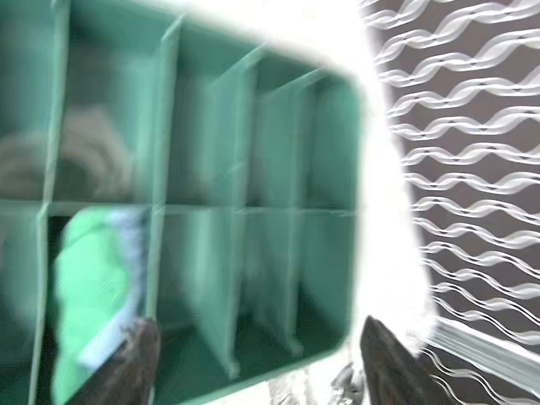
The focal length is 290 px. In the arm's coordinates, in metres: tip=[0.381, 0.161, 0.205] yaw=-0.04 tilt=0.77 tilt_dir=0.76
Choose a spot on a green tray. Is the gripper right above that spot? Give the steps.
Green tray: pixel (128, 89)
Going straight down, the gripper lands at: (159, 264)
Gap right in the picture: about -0.010 m
Gap up in the picture: about 0.125 m
Picture right, in the arm's axes = (cos(yaw), sin(yaw)) = (cos(-0.04), sin(-0.04)) = (0.999, -0.040)
Picture up, in the arm's axes = (-sin(yaw), cos(yaw)) = (0.040, 0.999)
Move = gap right * picture right + gap up * picture up = -0.010 * (0.999, -0.040) + 0.125 * (0.040, 0.999) = (-0.005, 0.125) m
Goal = tip + move = (0.381, 0.161) + (-0.005, 0.125) = (0.376, 0.286) m
Length of the move = sqrt((-0.005)^2 + 0.125^2) = 0.125 m
Lined up (within 0.02 m)? 0.125 >= 0.02, so no
